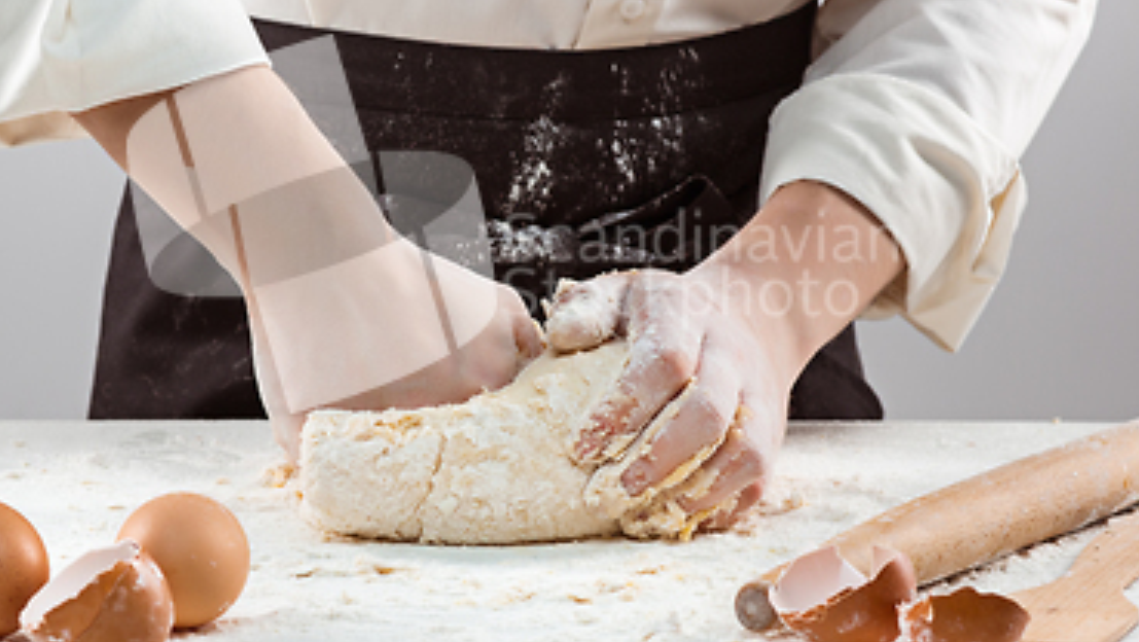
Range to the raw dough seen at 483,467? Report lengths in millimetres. around 927 mm
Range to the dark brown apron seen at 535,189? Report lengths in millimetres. around 1144 mm
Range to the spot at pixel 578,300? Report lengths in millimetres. around 985 mm
